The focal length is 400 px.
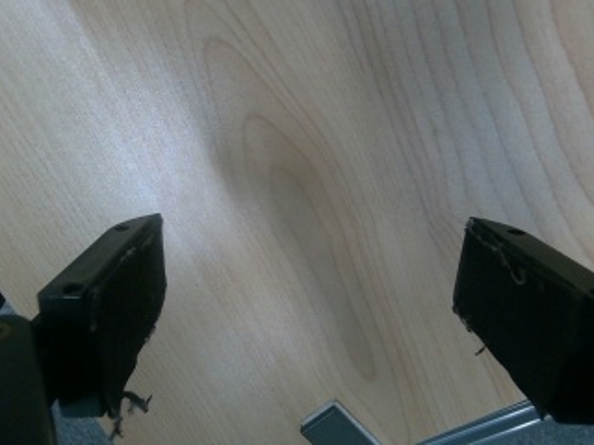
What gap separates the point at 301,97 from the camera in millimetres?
149

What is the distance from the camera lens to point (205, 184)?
0.508ft

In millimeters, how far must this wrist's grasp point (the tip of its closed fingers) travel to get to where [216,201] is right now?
57

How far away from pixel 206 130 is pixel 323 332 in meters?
0.098

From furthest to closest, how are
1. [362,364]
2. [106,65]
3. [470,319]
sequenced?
[362,364] → [106,65] → [470,319]

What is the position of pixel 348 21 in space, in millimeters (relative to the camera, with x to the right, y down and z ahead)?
(18, -71, 144)

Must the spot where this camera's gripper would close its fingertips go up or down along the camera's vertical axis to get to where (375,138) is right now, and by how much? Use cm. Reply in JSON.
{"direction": "up", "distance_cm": 3.9}

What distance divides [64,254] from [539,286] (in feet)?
0.528

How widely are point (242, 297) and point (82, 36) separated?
11.6 cm

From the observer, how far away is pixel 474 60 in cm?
15.1

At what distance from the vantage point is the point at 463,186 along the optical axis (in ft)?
0.537

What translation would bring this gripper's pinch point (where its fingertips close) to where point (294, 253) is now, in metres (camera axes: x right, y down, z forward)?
(-0.003, 0.006, 0.053)

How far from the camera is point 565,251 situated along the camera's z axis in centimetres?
17.5

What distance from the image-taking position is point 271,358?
17.8 cm

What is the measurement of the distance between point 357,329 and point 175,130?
112 millimetres

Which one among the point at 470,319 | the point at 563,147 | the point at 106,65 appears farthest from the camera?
the point at 563,147

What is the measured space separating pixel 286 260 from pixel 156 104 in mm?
78

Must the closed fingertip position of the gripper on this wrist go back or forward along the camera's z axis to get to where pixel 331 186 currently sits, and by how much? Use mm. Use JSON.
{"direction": "forward", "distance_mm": 47}

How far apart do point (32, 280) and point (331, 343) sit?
129 mm

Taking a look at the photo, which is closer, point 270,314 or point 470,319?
point 470,319

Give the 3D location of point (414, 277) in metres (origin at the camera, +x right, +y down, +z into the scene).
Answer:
(0.049, 0.023, 0.173)

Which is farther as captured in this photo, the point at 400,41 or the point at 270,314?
the point at 270,314

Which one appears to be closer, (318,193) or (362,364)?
(318,193)

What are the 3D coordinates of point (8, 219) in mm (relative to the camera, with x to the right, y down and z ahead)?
(-115, -1, 152)

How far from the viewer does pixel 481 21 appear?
147 millimetres

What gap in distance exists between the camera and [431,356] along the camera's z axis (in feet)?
0.606

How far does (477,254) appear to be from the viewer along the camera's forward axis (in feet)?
0.315
